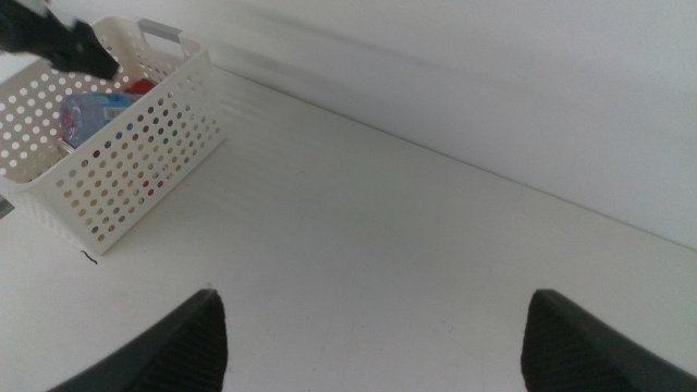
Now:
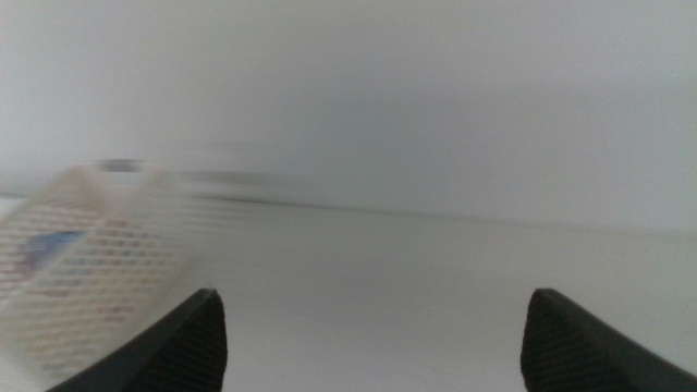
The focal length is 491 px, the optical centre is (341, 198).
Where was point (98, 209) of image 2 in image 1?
[126, 66]
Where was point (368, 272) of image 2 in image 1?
[390, 198]
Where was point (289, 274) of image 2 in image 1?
[312, 181]
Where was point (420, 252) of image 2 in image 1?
[443, 189]
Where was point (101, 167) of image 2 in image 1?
[138, 25]
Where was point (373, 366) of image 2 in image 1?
[382, 290]
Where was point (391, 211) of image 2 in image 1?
[421, 139]
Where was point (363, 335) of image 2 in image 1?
[376, 259]
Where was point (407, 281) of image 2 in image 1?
[426, 216]
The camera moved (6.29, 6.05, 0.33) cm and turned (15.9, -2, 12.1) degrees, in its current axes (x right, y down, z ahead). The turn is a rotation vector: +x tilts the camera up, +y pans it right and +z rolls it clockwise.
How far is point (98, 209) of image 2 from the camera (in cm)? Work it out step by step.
In image 1: (126, 66)
Lens distortion: small
With the camera's turn undone = (126, 66) rotated by (-15.9, 2, -12.1) degrees = (143, 249)
Parallax in x = 143 − 98 = 45 px
Pixels from centre = 143 − 341 = -198 px
Depth = (focal length × move right − pixels from centre × move ahead) / parallax = (491 × 6.29 − (-198) × 0.33) / 45 = (3088.39 − (-65.34)) / 45 = 3153.73 / 45 = 70.1 cm
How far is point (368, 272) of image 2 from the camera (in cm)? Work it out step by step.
In image 1: (390, 198)
Lens distortion: small
With the camera's turn undone = (390, 198) rotated by (-15.9, 2, -12.1) degrees = (423, 324)
Parallax in x = 423 − 368 = 55 px
Pixels from centre = 423 − 341 = 82 px
Depth = (focal length × move right − pixels from centre × move ahead) / parallax = (491 × 6.29 − 82 × 0.33) / 55 = (3088.39 − 27.06) / 55 = 3061.33 / 55 = 55.7 cm
